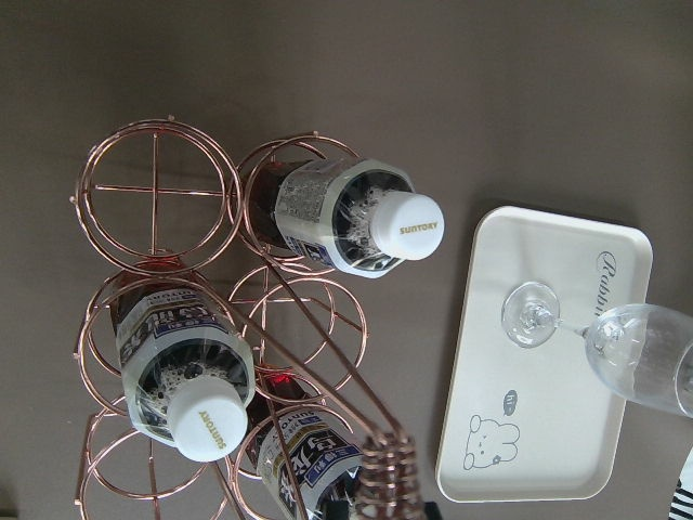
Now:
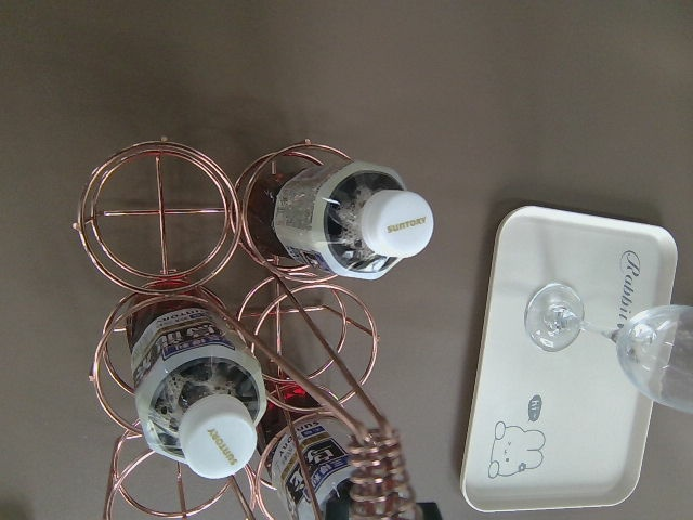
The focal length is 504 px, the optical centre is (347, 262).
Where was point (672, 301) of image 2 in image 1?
[646, 301]
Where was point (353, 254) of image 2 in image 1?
moved
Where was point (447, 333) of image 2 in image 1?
[426, 328]
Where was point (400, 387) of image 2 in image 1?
[379, 380]
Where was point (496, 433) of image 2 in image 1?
[472, 426]
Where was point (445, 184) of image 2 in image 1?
[426, 184]
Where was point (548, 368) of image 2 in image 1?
[524, 365]
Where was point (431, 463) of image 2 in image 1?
hidden
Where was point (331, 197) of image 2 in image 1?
moved
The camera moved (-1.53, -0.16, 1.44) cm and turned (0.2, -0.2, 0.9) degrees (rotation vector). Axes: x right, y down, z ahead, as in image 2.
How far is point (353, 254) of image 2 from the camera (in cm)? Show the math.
Match in image 1: it moved, so can't triangulate
Depth ≈ 27.2 cm
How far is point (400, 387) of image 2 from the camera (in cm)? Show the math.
Match in image 1: (379, 380)
Lens distortion: small
With the camera's turn undone = (379, 380) rotated by (-0.2, 0.2, -0.9) degrees = (383, 381)
Parallax in x = 383 - 400 = -17 px
Pixels from centre = 383 - 347 = 36 px
Depth = (focal length × move right - pixels from centre × move ahead) / parallax = (504 × (-1.53) - 36 × 1.44) / (-17) = (-771.12 - 51.84) / (-17) = -822.96 / (-17) = 48.4 cm
